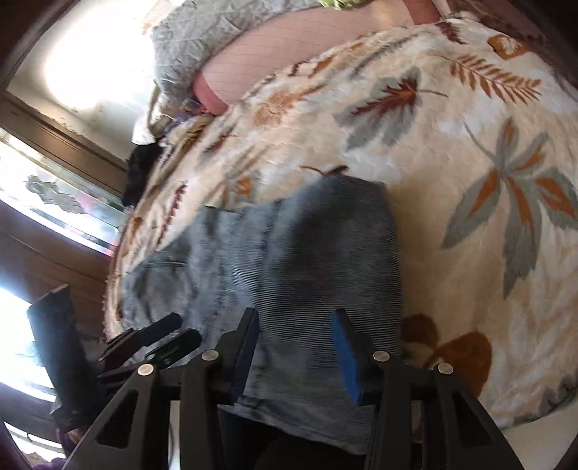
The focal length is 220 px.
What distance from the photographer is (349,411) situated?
10.9cm

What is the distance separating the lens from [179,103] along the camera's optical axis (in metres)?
0.576

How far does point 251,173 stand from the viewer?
30.0 cm

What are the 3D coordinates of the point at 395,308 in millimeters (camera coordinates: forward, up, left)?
(114, -31, -59)

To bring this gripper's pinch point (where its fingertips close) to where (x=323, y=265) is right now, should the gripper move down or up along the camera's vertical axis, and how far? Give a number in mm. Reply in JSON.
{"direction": "up", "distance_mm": 29}

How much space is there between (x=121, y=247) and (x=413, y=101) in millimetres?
883

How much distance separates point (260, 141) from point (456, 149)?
0.937ft

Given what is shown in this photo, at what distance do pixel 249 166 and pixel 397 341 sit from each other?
0.302 m

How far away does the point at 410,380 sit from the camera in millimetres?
64

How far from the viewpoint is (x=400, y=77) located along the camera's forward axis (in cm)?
20.1

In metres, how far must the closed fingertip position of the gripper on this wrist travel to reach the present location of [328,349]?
0.030

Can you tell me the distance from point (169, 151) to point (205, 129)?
19.3 cm

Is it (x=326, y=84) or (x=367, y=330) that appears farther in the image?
(x=326, y=84)

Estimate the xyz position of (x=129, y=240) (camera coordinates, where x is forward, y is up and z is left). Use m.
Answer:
(0.556, 0.042, 0.511)

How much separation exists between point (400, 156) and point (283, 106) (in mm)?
264

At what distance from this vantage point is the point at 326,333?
0.420 ft

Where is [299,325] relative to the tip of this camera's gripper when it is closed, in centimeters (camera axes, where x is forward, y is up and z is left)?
(0.8, -0.9, -0.3)

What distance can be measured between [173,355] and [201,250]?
15.4cm

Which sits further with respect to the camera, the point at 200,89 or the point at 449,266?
the point at 200,89

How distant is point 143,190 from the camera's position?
2.404ft

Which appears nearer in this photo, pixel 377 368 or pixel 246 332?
pixel 377 368

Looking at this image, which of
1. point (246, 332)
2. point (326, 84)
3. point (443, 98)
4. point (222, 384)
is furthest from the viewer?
point (326, 84)

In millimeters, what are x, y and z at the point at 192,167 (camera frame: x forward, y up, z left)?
(470, 210, 243)

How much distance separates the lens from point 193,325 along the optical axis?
0.235 m

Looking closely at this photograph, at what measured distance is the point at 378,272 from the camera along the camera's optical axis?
12.5cm

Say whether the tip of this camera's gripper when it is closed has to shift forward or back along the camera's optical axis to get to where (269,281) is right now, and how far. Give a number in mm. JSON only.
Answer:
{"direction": "forward", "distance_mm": 23}

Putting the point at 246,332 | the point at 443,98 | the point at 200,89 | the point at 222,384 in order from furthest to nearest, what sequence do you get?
1. the point at 200,89
2. the point at 443,98
3. the point at 246,332
4. the point at 222,384
